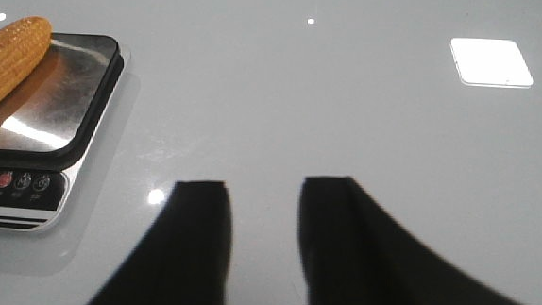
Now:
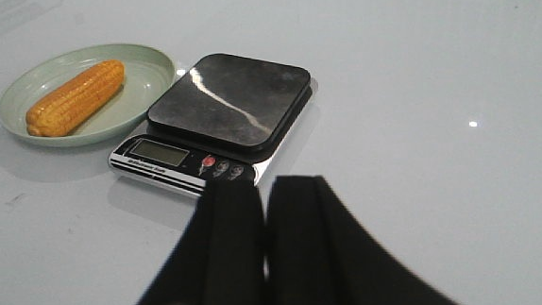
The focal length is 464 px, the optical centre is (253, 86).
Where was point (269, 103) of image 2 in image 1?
[71, 90]
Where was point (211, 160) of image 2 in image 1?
[8, 178]
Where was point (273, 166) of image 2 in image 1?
[89, 164]
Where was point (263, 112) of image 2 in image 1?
[66, 103]
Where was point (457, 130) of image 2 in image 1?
[279, 76]
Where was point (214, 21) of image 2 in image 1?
out of view
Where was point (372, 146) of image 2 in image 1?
[198, 112]
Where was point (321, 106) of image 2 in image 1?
[139, 74]
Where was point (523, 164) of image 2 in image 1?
[340, 100]
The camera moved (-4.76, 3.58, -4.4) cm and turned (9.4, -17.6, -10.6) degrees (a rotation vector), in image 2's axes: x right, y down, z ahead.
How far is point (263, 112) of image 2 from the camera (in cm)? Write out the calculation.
In image 1: (66, 103)
Lens distortion: small
With the camera's turn undone = (66, 103) rotated by (-9.4, 17.6, 10.6) degrees = (209, 156)
Parallax in x = 209 - 263 = -54 px
Pixels from centre = 209 - 253 = -44 px
Depth = (focal length * move right - pixels from centre * move ahead) / parallax = (464 * (-4.76) - (-44) * (-4.4)) / (-54) = (-2208.64 - 193.6) / (-54) = -2402.24 / (-54) = 44.5 cm
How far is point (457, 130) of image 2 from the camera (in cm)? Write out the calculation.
In image 1: (279, 76)
Lens distortion: small
With the camera's turn undone = (279, 76) rotated by (-9.4, 17.6, 10.6) degrees = (424, 174)
Parallax in y = 174 - 130 = 44 px
Pixels from centre = 174 - 86 = 88 px
Depth = (focal length * move down - pixels from centre * move ahead) / parallax = (464 * 3.58 - 88 * (-4.4)) / 44 = (1661.12 - (-387.2)) / 44 = 2048.32 / 44 = 46.6 cm
